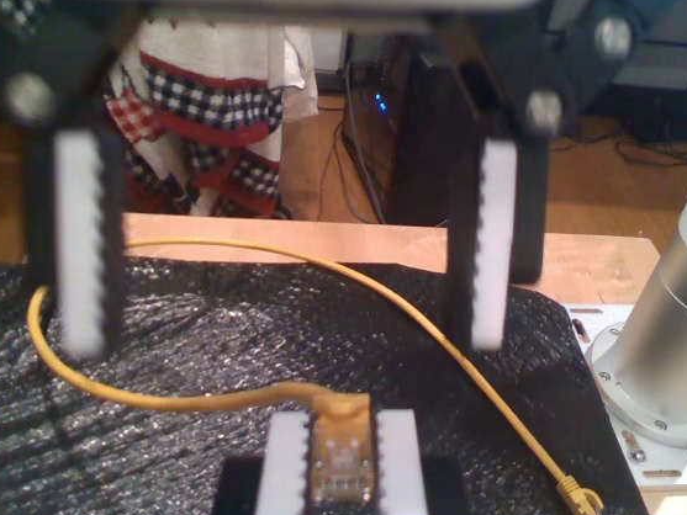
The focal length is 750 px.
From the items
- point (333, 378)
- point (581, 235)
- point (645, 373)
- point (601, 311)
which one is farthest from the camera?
point (581, 235)

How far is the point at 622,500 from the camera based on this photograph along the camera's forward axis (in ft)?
1.522

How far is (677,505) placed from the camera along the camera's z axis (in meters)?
0.542

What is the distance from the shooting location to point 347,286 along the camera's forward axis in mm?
576

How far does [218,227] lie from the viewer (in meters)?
0.713

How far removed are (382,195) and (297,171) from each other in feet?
0.910

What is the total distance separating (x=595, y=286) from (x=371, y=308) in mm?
284

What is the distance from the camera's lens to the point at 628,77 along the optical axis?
2.635m

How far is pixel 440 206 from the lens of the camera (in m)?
1.836

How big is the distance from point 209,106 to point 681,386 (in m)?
0.779

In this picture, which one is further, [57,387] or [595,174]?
[595,174]

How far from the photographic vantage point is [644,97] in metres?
2.699

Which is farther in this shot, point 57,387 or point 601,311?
point 601,311

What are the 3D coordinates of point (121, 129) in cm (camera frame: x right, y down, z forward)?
(-34.1, -19.6, 117.2)

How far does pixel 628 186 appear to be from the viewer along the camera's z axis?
237.6 centimetres

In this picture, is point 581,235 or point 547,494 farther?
point 581,235

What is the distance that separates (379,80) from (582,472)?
170.3 centimetres

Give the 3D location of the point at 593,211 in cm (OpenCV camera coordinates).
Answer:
(75.2, -13.9, 225.3)

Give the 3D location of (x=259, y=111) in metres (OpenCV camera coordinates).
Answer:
(-0.134, -0.234, 1.209)

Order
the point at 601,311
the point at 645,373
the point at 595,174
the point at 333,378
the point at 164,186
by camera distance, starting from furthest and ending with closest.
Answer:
1. the point at 595,174
2. the point at 164,186
3. the point at 601,311
4. the point at 645,373
5. the point at 333,378

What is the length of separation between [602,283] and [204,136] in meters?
0.658

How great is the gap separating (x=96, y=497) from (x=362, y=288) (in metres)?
0.240

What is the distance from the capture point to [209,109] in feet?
3.666
